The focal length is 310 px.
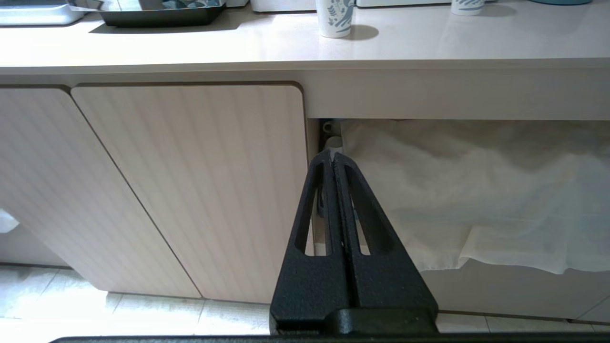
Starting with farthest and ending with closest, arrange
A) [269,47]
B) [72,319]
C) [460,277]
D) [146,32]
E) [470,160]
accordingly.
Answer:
1. [72,319]
2. [460,277]
3. [470,160]
4. [146,32]
5. [269,47]

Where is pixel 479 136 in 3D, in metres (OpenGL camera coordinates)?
(0.415, 0.089, -0.743)

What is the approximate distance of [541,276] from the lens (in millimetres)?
823

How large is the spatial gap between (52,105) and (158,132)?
0.19 meters

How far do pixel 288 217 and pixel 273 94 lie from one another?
0.31m

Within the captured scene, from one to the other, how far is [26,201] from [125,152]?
0.41m

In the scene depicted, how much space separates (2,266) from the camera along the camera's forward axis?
128.9 centimetres

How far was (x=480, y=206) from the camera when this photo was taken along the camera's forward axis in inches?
29.98

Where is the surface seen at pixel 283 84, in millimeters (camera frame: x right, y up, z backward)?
(-37, 140, -488)

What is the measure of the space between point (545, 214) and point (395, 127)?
403 millimetres

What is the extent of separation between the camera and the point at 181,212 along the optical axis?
2.441 feet

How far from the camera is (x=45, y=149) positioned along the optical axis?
0.64 metres

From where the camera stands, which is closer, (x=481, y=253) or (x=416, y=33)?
(x=416, y=33)

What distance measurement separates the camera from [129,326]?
3.555 ft

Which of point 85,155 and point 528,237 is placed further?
point 528,237

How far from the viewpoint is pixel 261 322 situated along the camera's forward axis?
3.456 feet

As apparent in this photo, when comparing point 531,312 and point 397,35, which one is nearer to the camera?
point 397,35

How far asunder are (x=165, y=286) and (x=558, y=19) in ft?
4.06

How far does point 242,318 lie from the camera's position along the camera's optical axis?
1.07m

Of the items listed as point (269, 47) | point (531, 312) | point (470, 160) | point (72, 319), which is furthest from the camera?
point (72, 319)

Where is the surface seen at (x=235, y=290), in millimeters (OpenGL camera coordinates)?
(-236, -388, -1019)

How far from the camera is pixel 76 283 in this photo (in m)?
1.21

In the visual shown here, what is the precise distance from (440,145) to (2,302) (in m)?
1.66
